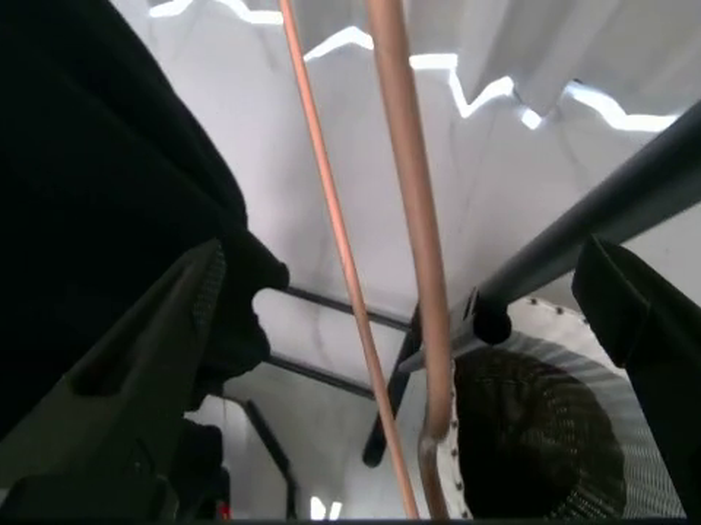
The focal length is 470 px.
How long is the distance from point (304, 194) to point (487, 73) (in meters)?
0.526

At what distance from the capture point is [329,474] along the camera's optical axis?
96.3 centimetres

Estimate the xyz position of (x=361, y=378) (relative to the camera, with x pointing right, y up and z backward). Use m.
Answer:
(0.024, -0.248, -1.007)

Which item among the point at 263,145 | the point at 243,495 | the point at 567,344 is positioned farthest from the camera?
the point at 263,145

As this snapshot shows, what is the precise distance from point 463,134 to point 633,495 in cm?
83.4

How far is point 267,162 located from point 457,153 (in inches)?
18.15

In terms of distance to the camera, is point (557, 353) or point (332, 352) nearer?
point (557, 353)

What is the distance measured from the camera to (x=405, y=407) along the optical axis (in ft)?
3.245

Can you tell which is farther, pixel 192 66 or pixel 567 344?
pixel 192 66

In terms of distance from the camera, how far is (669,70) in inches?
39.02

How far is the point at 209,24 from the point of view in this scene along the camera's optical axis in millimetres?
1214

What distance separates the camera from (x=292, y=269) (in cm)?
106.7

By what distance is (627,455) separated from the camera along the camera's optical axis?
787mm

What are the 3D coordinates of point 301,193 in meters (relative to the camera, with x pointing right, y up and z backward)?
(-0.115, 0.163, -1.116)

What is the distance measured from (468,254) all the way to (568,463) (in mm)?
472

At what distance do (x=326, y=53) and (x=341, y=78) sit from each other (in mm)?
81

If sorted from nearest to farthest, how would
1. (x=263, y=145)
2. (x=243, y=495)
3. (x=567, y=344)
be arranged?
(x=567, y=344)
(x=243, y=495)
(x=263, y=145)

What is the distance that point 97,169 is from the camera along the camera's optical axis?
276 millimetres

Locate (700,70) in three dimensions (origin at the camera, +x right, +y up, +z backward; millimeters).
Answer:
(743, 408, -967)

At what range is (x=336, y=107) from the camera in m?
1.168

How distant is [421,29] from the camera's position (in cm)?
106.2

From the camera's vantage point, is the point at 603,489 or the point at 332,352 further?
the point at 332,352

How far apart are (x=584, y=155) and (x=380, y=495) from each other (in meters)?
0.938
